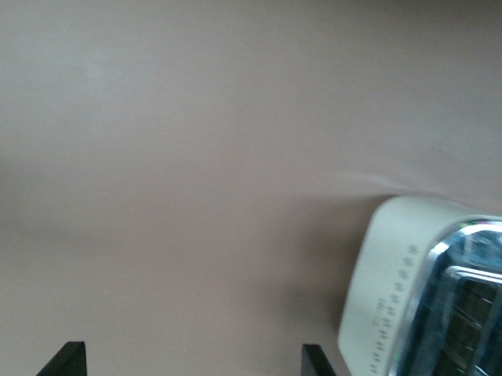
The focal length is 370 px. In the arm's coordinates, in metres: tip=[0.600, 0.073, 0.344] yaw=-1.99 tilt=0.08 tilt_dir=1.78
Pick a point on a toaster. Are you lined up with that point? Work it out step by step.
Toaster: at (389, 293)
Where the gripper would land: (228, 220)
Gap right in the picture: about 0.173 m
Gap up in the picture: about -0.055 m
Picture right, in the arm's axes = (cos(yaw), sin(yaw)) = (cos(-1.99), sin(-1.99)) = (-0.407, -0.913)
Picture up, in the arm's axes = (-sin(yaw), cos(yaw)) = (0.913, -0.407)
Move = gap right * picture right + gap up * picture up = 0.173 * (-0.407, -0.913) + (-0.055) * (0.913, -0.407) = (-0.121, -0.136) m
Target = tip + move = (0.600, 0.073) + (-0.121, -0.136) = (0.479, -0.063) m
Length of the move = sqrt((-0.121)^2 + (-0.136)^2) = 0.182 m
Lined up (within 0.02 m)? 0.182 >= 0.02, so no
